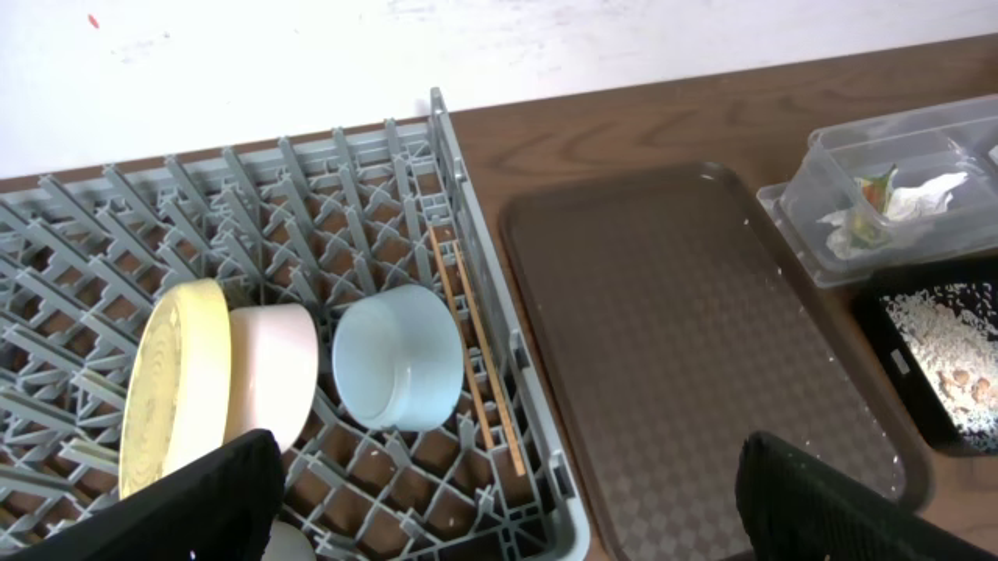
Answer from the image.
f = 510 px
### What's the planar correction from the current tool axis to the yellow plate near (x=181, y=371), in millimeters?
Left 190 millimetres; down 108 millimetres

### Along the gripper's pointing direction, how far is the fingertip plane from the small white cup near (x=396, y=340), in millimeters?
~237 millimetres

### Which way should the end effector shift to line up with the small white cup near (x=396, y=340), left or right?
Left

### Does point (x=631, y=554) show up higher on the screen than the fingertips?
No

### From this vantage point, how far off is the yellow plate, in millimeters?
~299 millimetres

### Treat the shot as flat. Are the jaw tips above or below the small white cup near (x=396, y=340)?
Below

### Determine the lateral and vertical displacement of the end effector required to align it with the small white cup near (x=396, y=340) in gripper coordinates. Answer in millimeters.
Left 75 millimetres; down 126 millimetres

